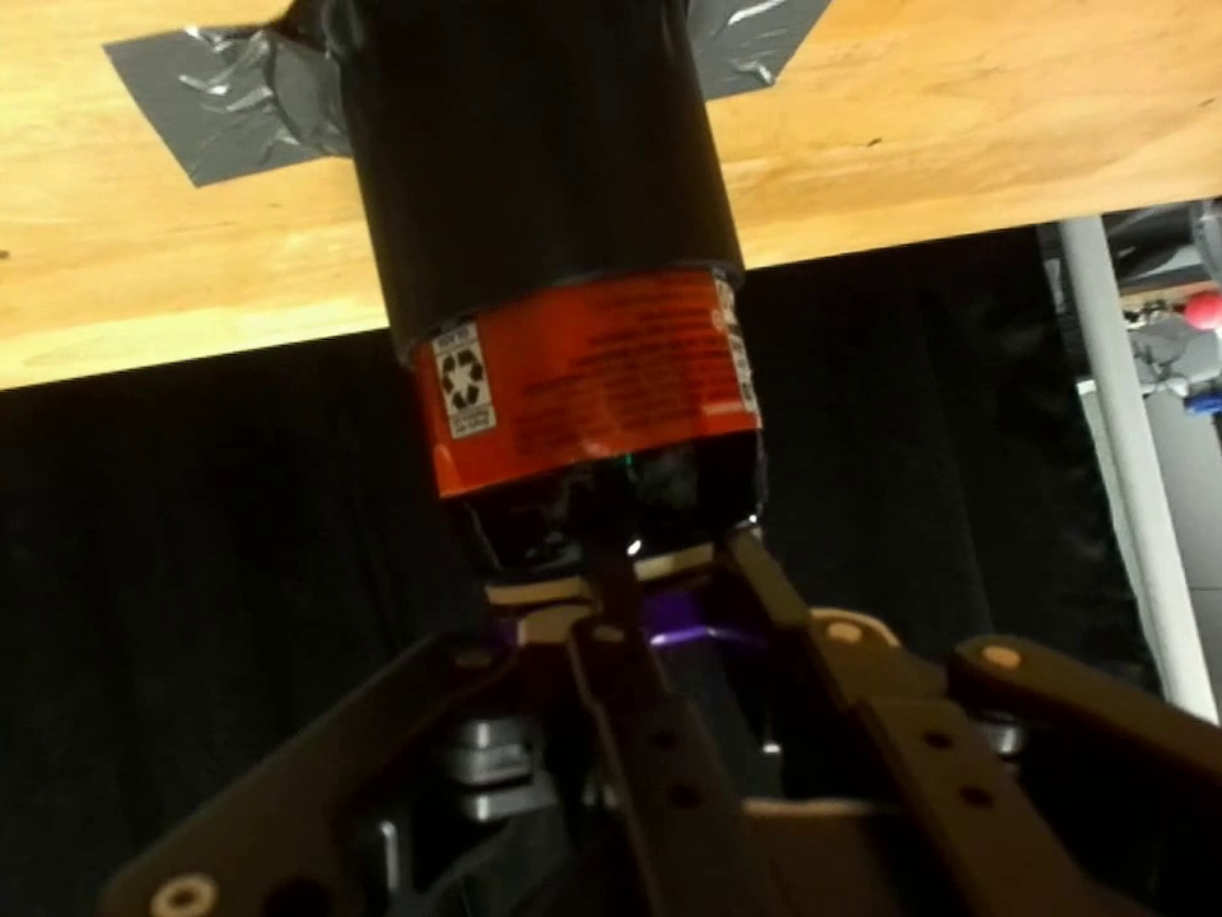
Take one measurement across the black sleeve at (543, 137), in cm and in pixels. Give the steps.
Physical size: about 6.9 cm
Endpoints: (357, 180), (704, 100)
Apparent size = sqrt((704 - 357)^2 + (180 - 100)^2) = 356 px
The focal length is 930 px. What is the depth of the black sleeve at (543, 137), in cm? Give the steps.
Depth = focal length * physical size / apparent size = 930 * 6.9 / 356 = 18.0 cm
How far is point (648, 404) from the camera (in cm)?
15.9
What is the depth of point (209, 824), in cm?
9.0
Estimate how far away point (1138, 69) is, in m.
0.336
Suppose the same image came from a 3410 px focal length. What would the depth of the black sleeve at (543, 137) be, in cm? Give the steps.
Depth = focal length * physical size / apparent size = 3410 * 6.9 / 356 = 66.1 cm
